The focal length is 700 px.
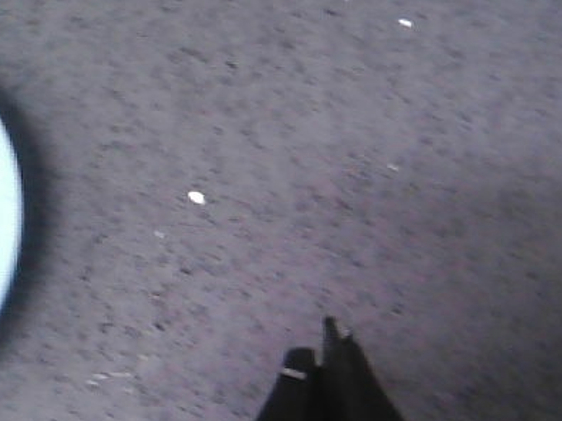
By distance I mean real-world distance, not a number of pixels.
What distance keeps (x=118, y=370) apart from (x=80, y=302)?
0.033 metres

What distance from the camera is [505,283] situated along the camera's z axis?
11.07 inches

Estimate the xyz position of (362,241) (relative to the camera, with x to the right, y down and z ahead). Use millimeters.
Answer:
(34, 13, 291)

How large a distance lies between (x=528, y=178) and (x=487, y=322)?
2.50 inches

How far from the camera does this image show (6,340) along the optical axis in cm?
29.4

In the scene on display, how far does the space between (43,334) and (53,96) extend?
0.106m

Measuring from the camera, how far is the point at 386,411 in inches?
3.55

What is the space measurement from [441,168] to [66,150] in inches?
6.45

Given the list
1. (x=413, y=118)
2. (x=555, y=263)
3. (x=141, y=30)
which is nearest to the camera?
(x=555, y=263)

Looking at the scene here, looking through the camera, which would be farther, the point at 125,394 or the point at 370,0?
the point at 370,0

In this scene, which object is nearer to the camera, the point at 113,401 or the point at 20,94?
the point at 113,401

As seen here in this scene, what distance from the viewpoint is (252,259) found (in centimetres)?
29.3

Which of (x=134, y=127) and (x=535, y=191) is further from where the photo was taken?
(x=134, y=127)

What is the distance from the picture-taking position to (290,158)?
0.993 feet

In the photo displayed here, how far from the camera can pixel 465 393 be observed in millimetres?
272

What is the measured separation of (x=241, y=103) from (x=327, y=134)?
0.041 meters

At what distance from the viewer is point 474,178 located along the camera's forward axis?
0.294 metres

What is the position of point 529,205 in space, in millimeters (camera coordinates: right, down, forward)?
(104, -2, 289)

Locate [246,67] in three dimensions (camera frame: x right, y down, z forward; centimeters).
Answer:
(-1.5, -6.4, 31.6)

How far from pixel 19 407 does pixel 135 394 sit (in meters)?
0.047

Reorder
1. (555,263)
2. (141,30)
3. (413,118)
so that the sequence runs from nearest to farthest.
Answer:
(555,263)
(413,118)
(141,30)

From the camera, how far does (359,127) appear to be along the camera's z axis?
30.4 cm

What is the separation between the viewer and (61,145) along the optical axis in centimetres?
31.4
